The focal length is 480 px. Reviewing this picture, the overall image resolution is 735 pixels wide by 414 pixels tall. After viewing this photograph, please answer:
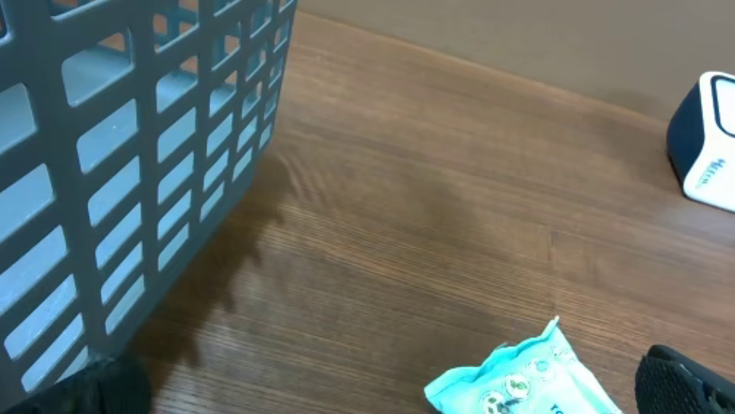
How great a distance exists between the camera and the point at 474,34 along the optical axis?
57.5cm

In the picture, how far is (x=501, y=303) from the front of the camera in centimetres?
31.1

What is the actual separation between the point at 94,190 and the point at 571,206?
0.36 meters

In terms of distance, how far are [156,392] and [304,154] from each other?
0.699 ft

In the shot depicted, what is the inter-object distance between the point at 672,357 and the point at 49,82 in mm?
146

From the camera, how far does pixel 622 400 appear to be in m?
0.27

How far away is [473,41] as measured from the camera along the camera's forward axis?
1.904 feet

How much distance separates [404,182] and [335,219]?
0.244 feet

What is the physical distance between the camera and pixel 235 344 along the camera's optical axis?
0.26 meters

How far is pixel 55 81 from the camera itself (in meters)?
0.12

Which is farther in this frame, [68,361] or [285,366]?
[285,366]

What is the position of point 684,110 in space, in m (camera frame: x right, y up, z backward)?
(0.334, 0.101, -0.479)

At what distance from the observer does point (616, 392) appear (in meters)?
0.27

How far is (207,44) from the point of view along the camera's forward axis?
0.604 ft

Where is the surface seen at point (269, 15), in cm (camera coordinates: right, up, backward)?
(-5.2, 10.1, -25.4)

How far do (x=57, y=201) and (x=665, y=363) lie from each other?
6.02 inches

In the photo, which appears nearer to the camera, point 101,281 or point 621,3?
point 101,281

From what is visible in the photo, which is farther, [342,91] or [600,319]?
[342,91]

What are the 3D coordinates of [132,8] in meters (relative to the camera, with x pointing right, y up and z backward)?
(-0.064, 0.055, -0.134)

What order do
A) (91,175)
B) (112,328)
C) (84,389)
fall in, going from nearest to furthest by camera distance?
(84,389)
(91,175)
(112,328)

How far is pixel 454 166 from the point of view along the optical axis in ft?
1.37

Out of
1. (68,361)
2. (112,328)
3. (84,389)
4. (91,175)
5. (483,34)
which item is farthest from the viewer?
(483,34)

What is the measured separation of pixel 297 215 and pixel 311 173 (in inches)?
1.91
